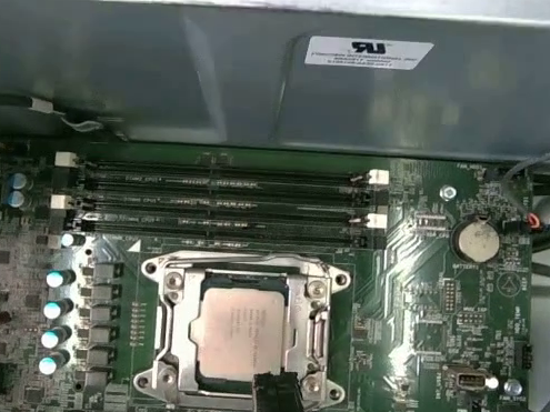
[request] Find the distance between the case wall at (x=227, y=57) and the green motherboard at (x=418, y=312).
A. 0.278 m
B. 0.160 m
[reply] B
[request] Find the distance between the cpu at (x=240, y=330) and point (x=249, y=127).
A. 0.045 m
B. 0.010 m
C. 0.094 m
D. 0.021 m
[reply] C
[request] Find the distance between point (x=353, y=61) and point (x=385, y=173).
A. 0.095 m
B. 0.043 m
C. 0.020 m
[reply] A
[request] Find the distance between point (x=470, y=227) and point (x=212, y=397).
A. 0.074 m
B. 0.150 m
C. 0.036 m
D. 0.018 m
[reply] B
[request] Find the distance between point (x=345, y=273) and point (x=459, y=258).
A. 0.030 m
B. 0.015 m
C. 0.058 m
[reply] C
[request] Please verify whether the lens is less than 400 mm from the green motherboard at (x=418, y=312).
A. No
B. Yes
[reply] B
